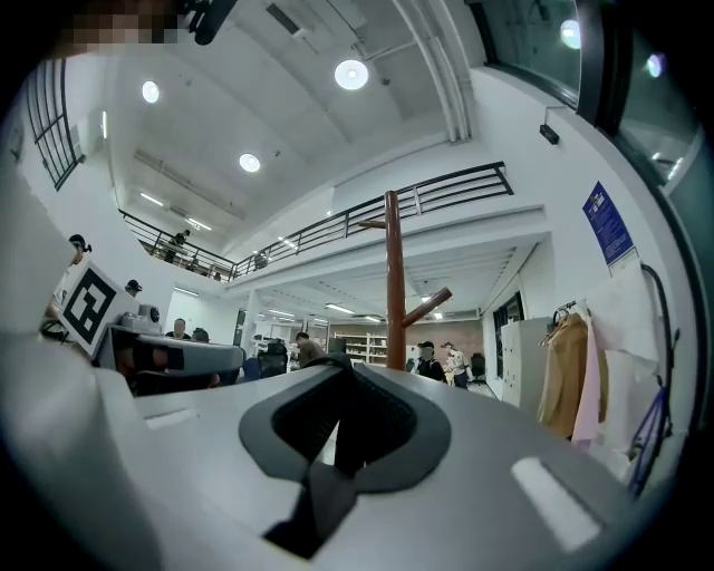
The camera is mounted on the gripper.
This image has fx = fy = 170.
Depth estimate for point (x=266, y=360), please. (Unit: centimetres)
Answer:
around 199.7 centimetres
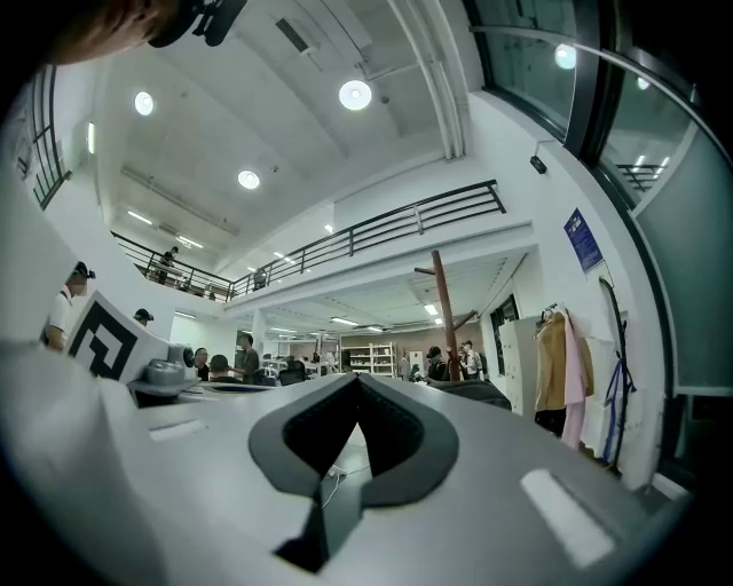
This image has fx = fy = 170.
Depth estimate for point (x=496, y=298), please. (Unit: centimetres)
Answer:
around 361.3 centimetres
